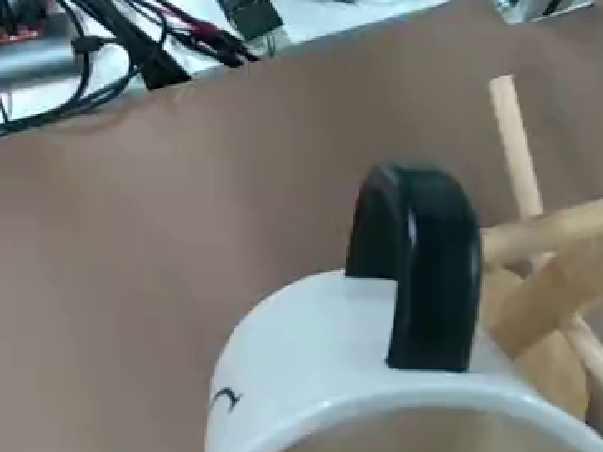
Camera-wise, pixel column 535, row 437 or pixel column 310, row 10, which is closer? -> pixel column 535, row 437
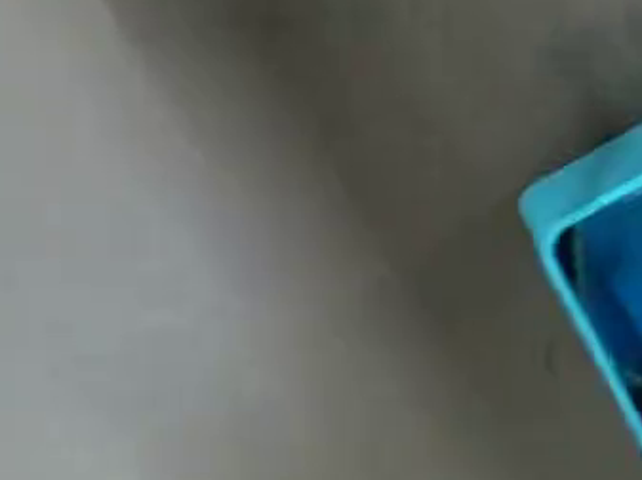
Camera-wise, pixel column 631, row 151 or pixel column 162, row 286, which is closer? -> pixel column 631, row 151
